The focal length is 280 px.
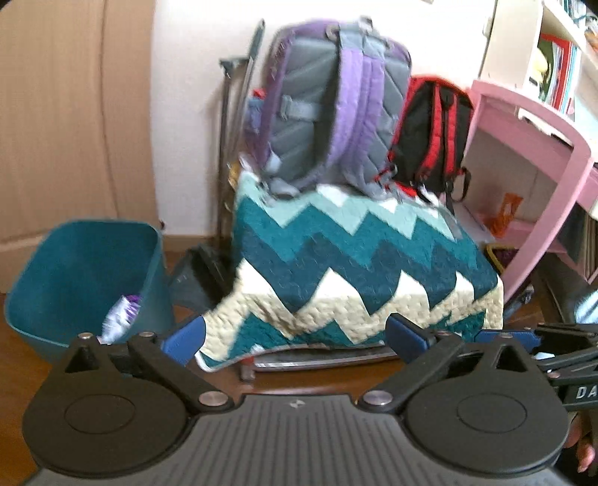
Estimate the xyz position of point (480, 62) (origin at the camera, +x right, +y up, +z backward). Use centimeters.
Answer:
(62.4, 63.3, -63.7)

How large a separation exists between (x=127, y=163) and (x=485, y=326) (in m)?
1.050

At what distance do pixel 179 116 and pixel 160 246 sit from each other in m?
0.518

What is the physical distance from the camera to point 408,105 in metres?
0.672

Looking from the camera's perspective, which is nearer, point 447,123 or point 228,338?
point 228,338

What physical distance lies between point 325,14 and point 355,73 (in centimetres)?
28.5

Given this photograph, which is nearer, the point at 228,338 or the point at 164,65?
the point at 228,338

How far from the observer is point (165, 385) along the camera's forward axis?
0.064 metres

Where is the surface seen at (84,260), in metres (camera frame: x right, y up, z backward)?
(-0.384, -0.022, -0.398)

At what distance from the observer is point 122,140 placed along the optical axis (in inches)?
22.81

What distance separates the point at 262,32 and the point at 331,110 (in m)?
0.317

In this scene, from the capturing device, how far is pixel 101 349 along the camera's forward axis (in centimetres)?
7.5

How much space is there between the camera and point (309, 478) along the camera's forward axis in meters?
0.035

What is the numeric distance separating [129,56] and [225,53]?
0.841 ft

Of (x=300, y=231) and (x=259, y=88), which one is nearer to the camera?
(x=300, y=231)

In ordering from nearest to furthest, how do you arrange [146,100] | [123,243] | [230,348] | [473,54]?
[123,243], [230,348], [146,100], [473,54]

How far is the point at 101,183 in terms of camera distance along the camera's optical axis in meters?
0.626

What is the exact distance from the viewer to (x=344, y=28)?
0.420 meters

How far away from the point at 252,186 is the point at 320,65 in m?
0.327

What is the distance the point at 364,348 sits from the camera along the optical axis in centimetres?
70.7

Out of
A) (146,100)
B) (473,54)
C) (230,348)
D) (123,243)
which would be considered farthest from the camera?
(473,54)

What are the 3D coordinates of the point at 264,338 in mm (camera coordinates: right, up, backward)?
(-64, -171, -514)

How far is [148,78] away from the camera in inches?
20.07
